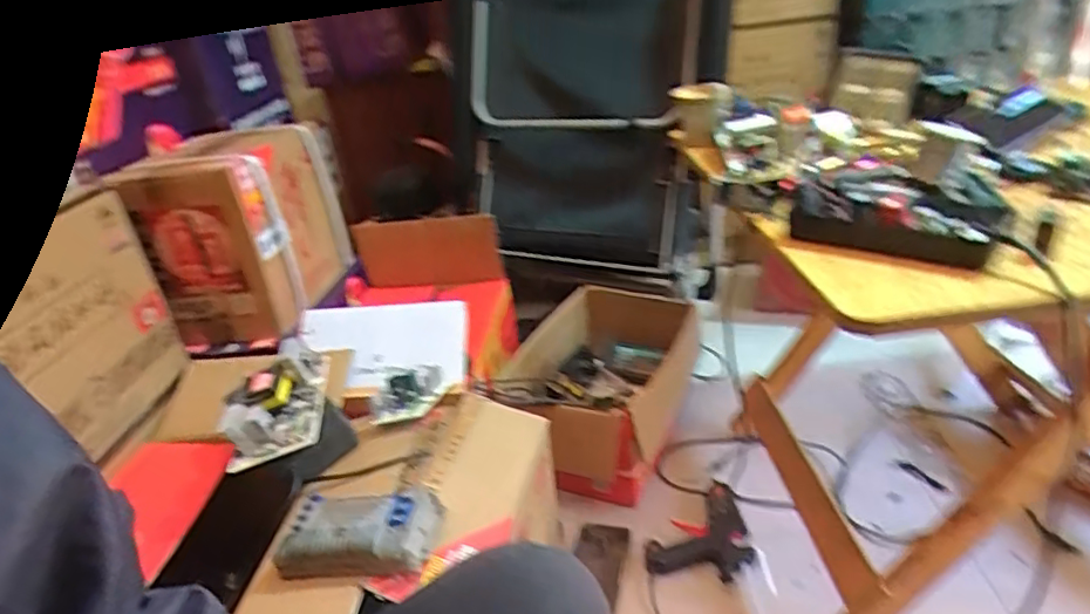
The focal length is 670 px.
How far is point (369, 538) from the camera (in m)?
0.673
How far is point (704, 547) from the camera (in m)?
1.036
